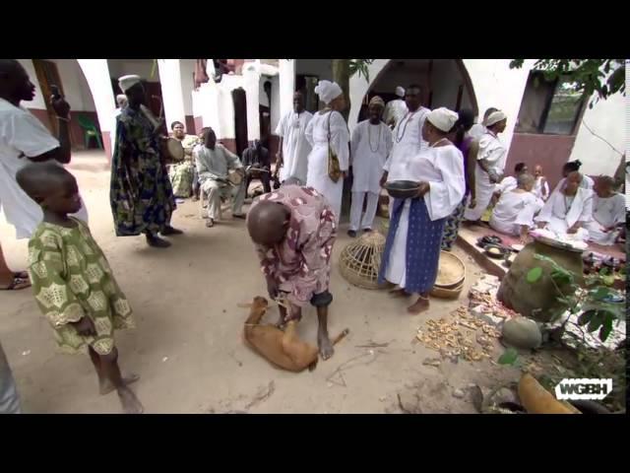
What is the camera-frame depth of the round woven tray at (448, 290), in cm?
289.5
